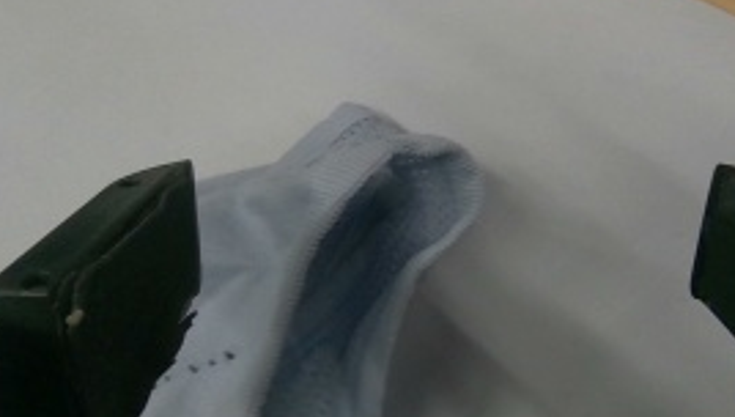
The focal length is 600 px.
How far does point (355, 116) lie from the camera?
18.1 centimetres

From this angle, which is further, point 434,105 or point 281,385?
point 434,105

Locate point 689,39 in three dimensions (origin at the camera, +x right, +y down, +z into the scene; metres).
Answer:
(0.112, -0.058, 0.199)

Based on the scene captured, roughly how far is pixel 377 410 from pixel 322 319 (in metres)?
0.028

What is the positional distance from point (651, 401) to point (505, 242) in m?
0.057

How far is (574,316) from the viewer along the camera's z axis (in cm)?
17.0

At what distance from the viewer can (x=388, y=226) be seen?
0.174 metres

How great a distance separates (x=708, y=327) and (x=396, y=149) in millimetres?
98

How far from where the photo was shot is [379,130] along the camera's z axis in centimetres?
17.7

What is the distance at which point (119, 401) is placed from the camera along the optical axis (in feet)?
0.241

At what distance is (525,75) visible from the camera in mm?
206

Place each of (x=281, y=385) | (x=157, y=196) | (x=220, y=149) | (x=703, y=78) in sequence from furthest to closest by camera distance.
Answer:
1. (x=220, y=149)
2. (x=703, y=78)
3. (x=281, y=385)
4. (x=157, y=196)

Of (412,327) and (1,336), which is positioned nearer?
(1,336)

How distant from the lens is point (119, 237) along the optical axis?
7.4 centimetres

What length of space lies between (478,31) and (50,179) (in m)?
0.172

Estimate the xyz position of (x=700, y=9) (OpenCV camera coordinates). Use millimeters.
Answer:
(119, -71, 203)

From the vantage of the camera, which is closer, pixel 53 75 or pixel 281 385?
pixel 281 385

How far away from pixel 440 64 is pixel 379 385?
0.115m

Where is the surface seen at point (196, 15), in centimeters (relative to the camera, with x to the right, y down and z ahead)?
(-7.3, -8.3, 25.1)

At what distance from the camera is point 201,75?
9.31 inches

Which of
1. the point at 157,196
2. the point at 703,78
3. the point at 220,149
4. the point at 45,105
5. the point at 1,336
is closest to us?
the point at 1,336

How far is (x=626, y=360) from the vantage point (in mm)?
163
